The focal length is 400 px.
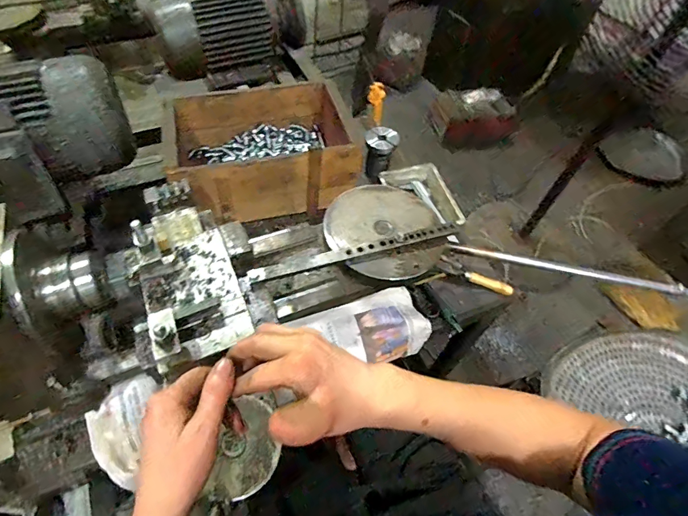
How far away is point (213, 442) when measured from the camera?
0.28 meters

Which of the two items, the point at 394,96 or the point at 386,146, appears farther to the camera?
the point at 394,96

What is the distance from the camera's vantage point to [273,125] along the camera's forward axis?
0.89 metres

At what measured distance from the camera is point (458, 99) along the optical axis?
220.0 centimetres

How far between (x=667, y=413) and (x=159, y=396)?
814 mm

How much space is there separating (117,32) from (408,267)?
107.3 cm

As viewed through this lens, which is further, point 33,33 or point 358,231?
point 33,33

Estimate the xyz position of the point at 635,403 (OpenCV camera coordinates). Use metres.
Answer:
(0.492, 0.249, 0.726)

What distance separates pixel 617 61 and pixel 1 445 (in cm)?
295.3

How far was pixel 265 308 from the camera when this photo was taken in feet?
1.78

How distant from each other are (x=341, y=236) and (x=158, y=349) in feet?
1.08

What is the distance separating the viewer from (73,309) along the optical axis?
1.382 ft

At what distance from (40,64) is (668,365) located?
1.18 m

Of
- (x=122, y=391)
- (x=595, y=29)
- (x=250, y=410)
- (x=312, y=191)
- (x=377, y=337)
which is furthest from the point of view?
(x=595, y=29)

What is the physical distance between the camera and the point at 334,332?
2.126 feet

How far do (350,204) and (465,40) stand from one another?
239.8cm

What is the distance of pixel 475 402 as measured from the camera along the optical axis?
0.36 metres

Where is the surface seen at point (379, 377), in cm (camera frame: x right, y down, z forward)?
(2.7, 9.8, 32.9)

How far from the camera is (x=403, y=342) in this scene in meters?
0.68

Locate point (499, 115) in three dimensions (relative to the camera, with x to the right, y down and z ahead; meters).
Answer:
(0.803, -0.751, 2.168)

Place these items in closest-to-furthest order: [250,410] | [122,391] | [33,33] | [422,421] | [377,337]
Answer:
[422,421], [250,410], [122,391], [377,337], [33,33]

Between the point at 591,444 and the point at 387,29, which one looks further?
the point at 387,29

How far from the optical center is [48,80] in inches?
22.91
